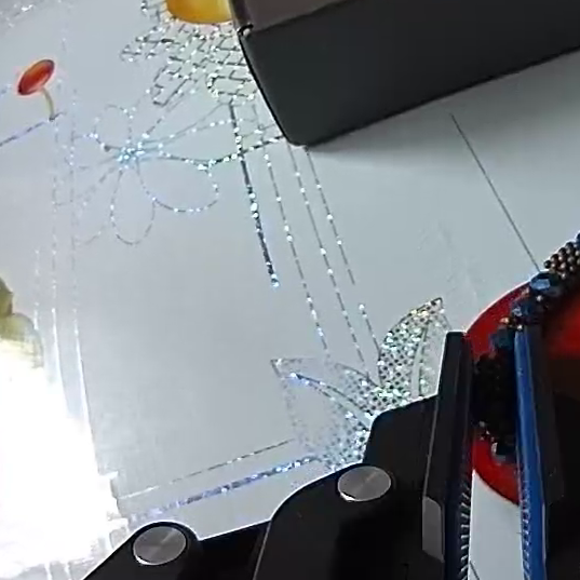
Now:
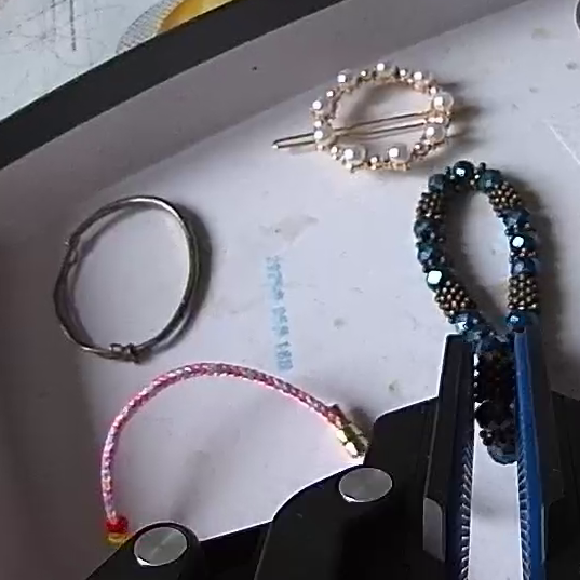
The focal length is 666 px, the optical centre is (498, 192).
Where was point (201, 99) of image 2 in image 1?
out of view
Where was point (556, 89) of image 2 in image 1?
out of view
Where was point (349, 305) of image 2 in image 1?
out of view
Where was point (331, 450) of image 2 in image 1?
out of view
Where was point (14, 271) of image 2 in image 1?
out of view
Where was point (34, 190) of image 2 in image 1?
out of view
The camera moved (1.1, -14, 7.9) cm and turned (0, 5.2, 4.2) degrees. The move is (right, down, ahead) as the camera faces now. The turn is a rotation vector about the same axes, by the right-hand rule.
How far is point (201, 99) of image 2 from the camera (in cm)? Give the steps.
Same point in image 1: out of view, so can't triangulate
Depth by eye ≈ 17.5 cm
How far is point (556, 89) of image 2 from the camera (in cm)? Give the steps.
Same point in image 1: out of view, so can't triangulate
Depth by eye ≈ 19.3 cm
